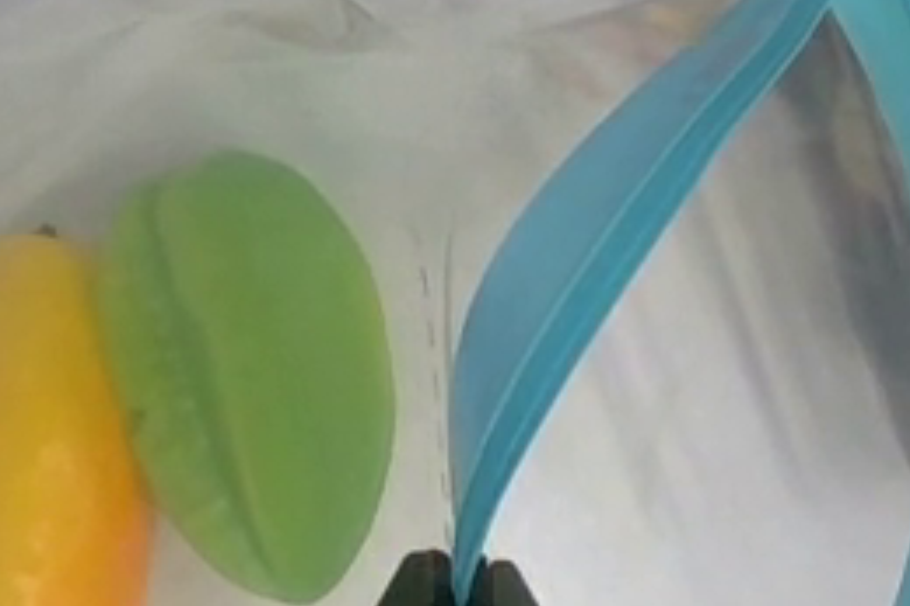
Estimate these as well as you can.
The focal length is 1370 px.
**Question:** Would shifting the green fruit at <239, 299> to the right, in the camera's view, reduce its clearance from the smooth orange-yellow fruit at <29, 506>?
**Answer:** no

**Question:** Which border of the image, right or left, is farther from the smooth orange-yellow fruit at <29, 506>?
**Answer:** right

